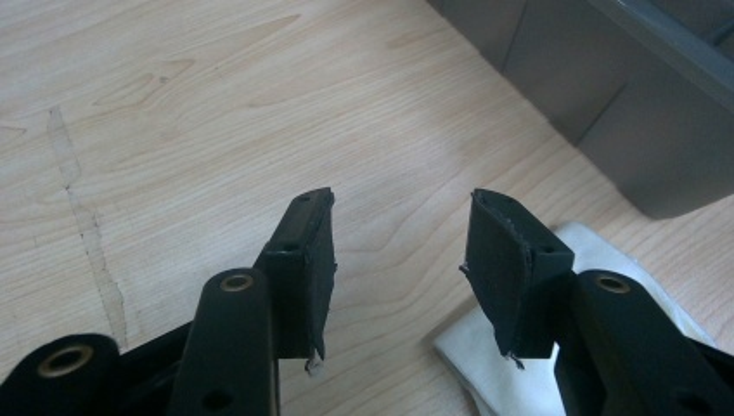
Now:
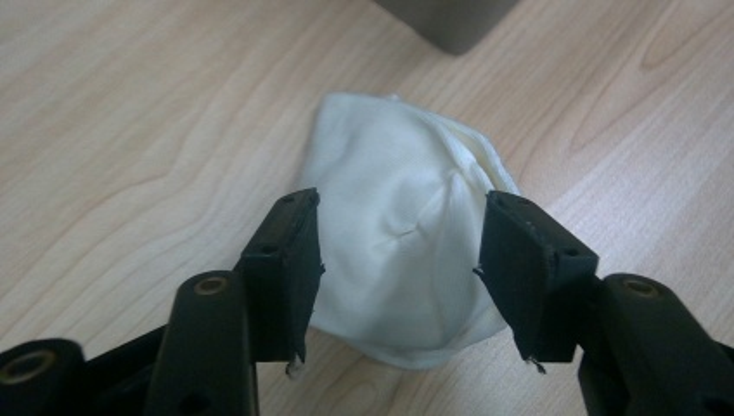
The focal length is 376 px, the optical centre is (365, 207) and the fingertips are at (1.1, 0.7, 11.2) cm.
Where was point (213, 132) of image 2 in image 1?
[427, 225]
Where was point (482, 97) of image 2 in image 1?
[675, 263]
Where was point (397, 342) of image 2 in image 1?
out of view
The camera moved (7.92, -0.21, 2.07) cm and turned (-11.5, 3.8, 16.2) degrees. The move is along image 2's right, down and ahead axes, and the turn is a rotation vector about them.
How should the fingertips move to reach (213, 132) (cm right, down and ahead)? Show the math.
Match in image 1: (427, 225)
Lens distortion: small
With the camera's turn undone = (427, 225) rotated by (11.5, -3.8, -16.2) degrees = (394, 135)
Parallax in x = 394 − 213 = 181 px
Pixels from centre = 394 − 365 = 29 px
Depth = (focal length × move right − pixels from centre × move ahead) ÷ parallax = (376 × 7.92 − 29 × 2.07) ÷ 181 = (2977.92 − 60.03) ÷ 181 = 2917.89 ÷ 181 = 16.1 cm
Right of the camera = (x − centre x) × depth ÷ focal length = (213 − 365) × 16.1 ÷ 376 = -6.5 cm
Down from the camera = (y − centre y) × depth ÷ focal length = (132 − 207) × 16.1 ÷ 376 = -3.2 cm
From the fingertips = (right, down, depth) − fingertips = (-6.5, -3.2, 16.1) − (1.1, 0.7, 11.2) = (-7.6, -3.9, 4.9) cm
Between the fingers? no
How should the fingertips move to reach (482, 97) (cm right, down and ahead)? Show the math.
Match in image 1: (675, 263)
Lens distortion: small
With the camera's turn undone = (675, 263) rotated by (11.5, -3.8, -16.2) degrees = (632, 105)
Parallax in x = 632 − 482 = 150 px
Pixels from centre = 632 − 365 = 267 px
Depth = (focal length × move right − pixels from centre × move ahead) ÷ parallax = (376 × 7.92 − 267 × 2.07) ÷ 150 = (2977.92 − 552.69) ÷ 150 = 2425.23 ÷ 150 = 16.2 cm
Right of the camera = (x − centre x) × depth ÷ focal length = (482 − 365) × 16.2 ÷ 376 = 5.0 cm
Down from the camera = (y − centre y) × depth ÷ focal length = (97 − 207) × 16.2 ÷ 376 = -4.7 cm
From the fingertips = (right, down, depth) − fingertips = (5.0, -4.7, 16.2) − (1.1, 0.7, 11.2) = (3.9, -5.4, 5.0) cm
Between the fingers? no
